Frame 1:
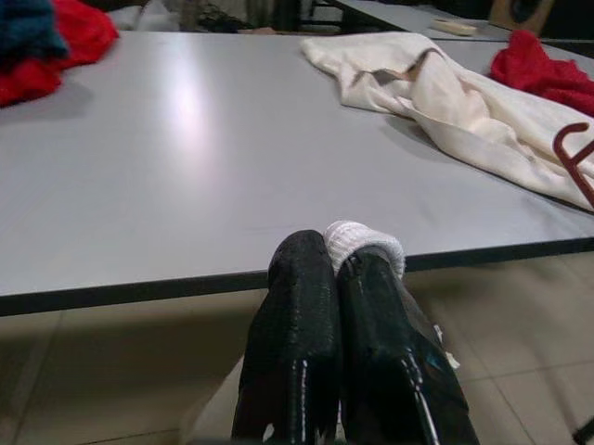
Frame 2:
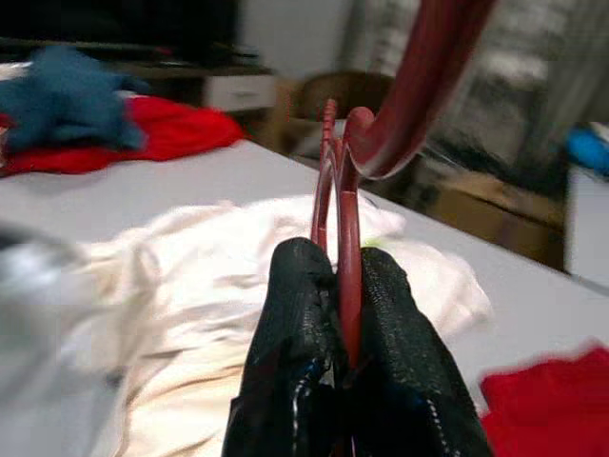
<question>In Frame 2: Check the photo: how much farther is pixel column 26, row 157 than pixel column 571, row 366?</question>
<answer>The depth of pixel column 26, row 157 exceeds that of pixel column 571, row 366 by 0.227 m.</answer>
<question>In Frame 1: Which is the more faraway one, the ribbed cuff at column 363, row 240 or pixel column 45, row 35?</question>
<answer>Of the ribbed cuff at column 363, row 240 and pixel column 45, row 35, the more remote from the camera is pixel column 45, row 35.</answer>
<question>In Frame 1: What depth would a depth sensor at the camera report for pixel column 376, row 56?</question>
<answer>The estimated depth of pixel column 376, row 56 from the camera is 0.581 m.</answer>
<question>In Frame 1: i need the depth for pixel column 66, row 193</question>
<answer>Measured from the camera, pixel column 66, row 193 is 0.267 m away.</answer>
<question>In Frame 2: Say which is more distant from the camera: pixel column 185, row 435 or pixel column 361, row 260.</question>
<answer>Between pixel column 361, row 260 and pixel column 185, row 435, the one that lies farther from the camera is pixel column 185, row 435.</answer>
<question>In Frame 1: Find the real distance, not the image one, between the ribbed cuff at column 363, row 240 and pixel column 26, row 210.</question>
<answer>The straight-line distance between the ribbed cuff at column 363, row 240 and pixel column 26, row 210 is 0.254 m.</answer>
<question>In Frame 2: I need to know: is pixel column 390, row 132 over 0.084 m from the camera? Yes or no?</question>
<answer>No</answer>
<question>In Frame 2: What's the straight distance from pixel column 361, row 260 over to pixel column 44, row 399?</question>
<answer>The distance from pixel column 361, row 260 to pixel column 44, row 399 is 0.316 m.</answer>
